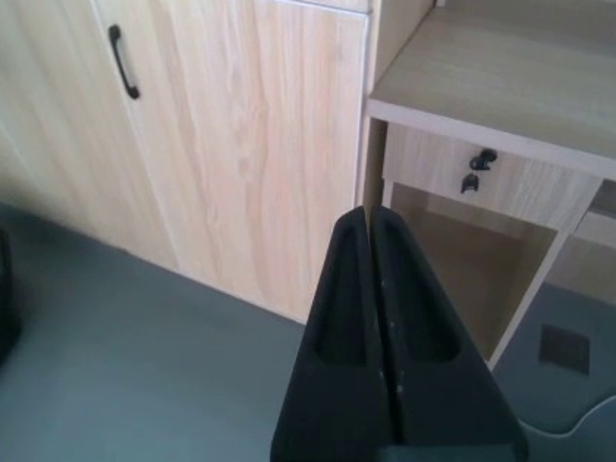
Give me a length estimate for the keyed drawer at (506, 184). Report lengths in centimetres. 27.2
